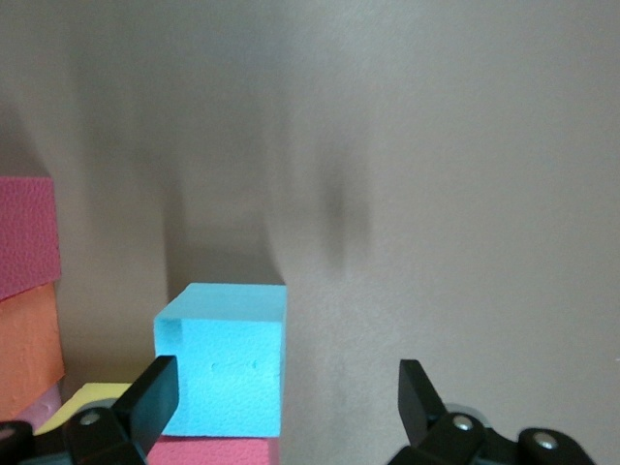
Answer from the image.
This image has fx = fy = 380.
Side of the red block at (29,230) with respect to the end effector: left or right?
left
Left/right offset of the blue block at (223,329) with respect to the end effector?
left 2.9 cm
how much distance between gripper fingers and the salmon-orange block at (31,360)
15.2 cm
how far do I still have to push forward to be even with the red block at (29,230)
4.0 cm
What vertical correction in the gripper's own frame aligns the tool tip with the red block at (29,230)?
up 6.2 cm
